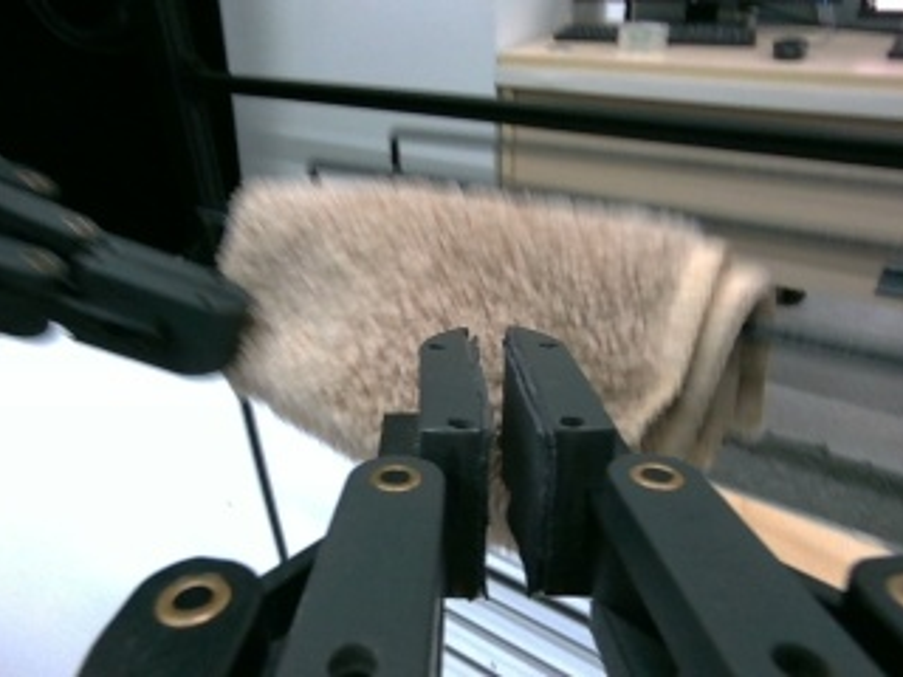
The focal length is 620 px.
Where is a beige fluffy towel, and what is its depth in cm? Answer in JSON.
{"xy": [373, 263], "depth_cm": 14.6}
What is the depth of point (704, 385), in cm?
11.8
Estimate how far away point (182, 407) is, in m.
0.53
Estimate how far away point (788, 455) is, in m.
1.30
